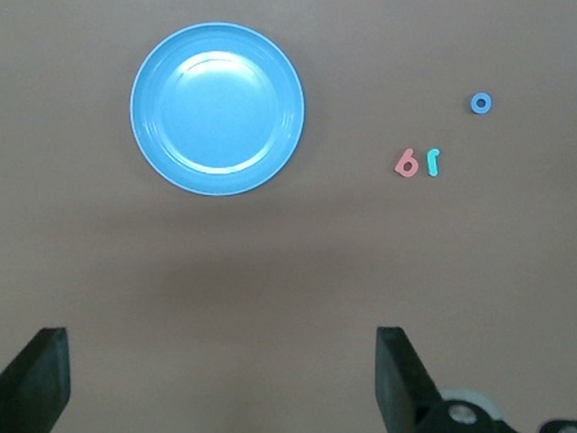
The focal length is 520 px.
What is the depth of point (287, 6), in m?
0.607
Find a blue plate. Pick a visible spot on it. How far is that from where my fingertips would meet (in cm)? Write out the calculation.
Where the fingertips would meet: pixel (224, 338), depth ≈ 16.4 cm
Blue plate: pixel (218, 96), depth ≈ 61.1 cm
Forward = object depth − fingertip depth = 61.1 − 16.4 = 44.7 cm
Right of the fingertips ≈ -3.5 cm
Down from the fingertips ≈ -11.5 cm
Straight-line distance = √(forward² + right² + down²) = √(44.7² + (-3.5)² + (-11.5)²) = 46.3 cm
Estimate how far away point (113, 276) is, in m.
0.638
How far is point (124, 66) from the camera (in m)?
0.610
